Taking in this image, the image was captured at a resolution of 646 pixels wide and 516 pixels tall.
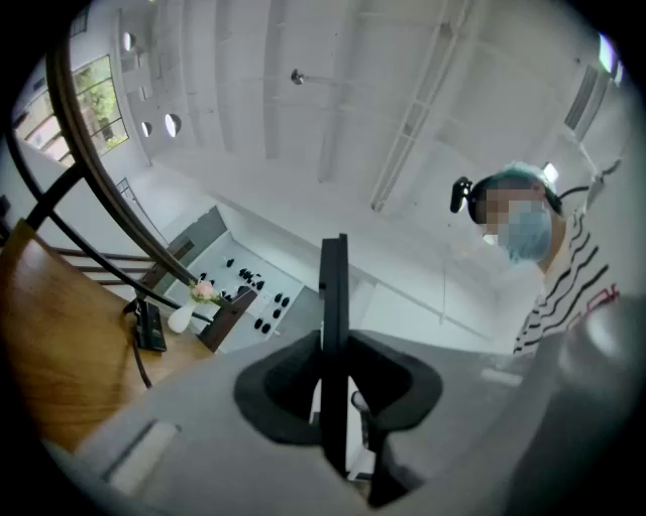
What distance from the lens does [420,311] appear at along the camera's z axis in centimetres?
200.9

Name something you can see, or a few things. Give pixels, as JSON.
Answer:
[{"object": "handset", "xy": [150, 327]}]

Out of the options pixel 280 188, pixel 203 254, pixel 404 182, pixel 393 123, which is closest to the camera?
pixel 393 123

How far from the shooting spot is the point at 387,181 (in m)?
2.391

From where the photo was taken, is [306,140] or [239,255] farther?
[239,255]

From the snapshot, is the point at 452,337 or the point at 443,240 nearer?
the point at 452,337

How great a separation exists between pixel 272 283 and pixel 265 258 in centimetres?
78.0

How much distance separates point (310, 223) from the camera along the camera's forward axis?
2.494m

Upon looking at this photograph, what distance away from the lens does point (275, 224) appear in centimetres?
236.5

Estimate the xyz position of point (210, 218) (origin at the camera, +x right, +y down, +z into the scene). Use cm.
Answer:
(-311.1, -102.5, 332.3)

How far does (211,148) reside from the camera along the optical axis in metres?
3.286

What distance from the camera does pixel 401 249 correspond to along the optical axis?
2.539m

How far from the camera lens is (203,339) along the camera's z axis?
1.218m

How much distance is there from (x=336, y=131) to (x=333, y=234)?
1.924 metres

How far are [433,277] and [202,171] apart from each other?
221.94 inches

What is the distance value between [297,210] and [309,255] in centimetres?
205.7

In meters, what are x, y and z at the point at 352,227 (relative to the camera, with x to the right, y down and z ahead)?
(0.402, -0.531, 2.633)

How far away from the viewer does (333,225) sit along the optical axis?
257.1 cm
